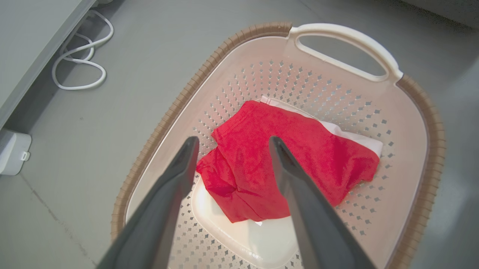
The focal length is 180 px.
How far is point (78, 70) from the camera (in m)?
0.41
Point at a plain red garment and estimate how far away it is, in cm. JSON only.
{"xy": [338, 161], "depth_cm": 23.0}
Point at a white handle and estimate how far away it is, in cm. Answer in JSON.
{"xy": [335, 31], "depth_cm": 16.7}
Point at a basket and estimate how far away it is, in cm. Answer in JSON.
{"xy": [380, 107], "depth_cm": 19.8}
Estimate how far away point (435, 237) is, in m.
0.25
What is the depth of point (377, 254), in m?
0.15
